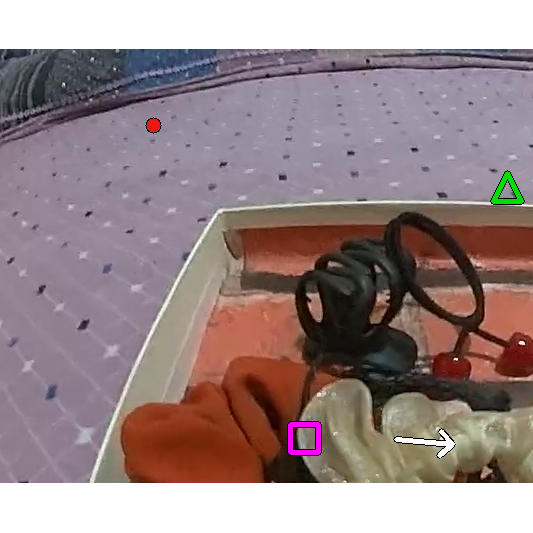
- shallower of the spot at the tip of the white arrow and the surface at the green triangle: the spot at the tip of the white arrow
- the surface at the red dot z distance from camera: 63.8 cm
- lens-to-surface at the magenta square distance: 10.8 cm
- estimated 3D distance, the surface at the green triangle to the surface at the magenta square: 28.9 cm
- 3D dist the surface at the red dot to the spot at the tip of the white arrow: 61.6 cm
